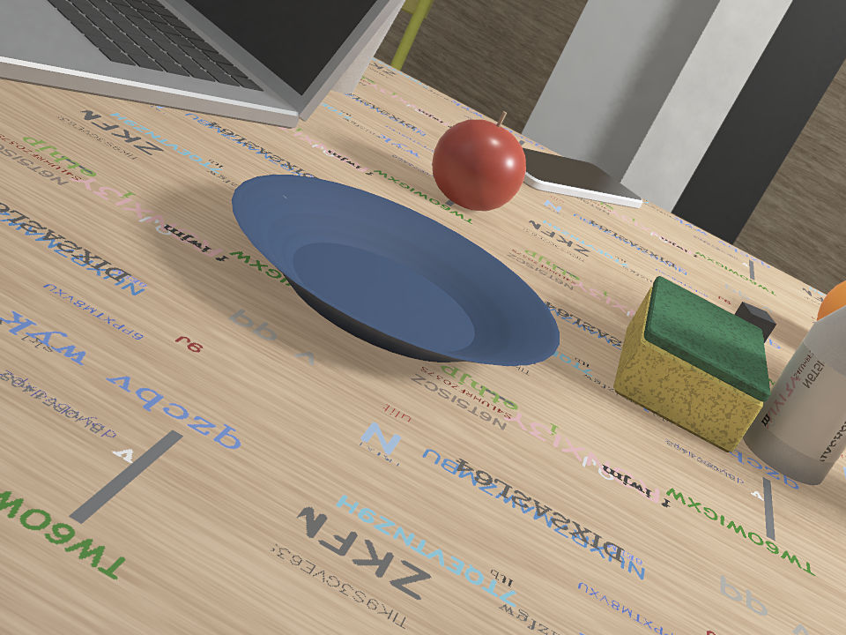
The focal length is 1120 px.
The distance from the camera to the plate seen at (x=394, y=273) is 57 centimetres.
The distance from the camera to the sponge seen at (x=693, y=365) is 55 centimetres.
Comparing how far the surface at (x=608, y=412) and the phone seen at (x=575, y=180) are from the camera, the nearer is the surface at (x=608, y=412).
